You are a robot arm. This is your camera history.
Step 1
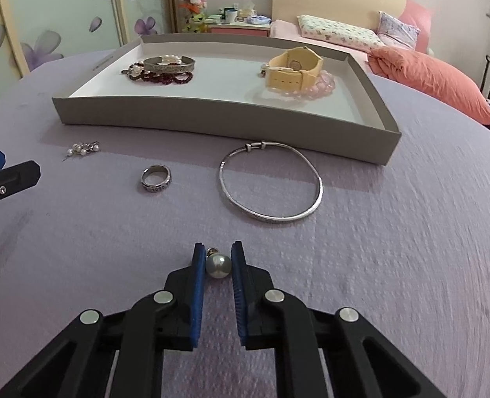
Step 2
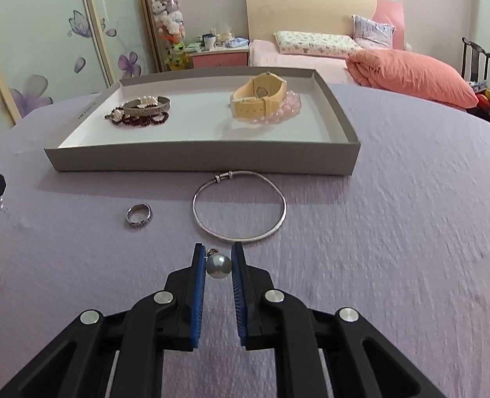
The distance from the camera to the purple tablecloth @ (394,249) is 0.153m.
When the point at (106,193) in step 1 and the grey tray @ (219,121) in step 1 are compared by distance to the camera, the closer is the point at (106,193) in step 1.
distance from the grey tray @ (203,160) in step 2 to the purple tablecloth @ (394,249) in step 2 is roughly 0.170m
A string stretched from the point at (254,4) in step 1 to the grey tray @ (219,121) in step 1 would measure 2.066m.
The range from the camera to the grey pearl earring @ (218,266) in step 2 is 0.112m.
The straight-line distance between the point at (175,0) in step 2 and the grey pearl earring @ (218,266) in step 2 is 2.161m.
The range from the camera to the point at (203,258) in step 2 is 0.102m.
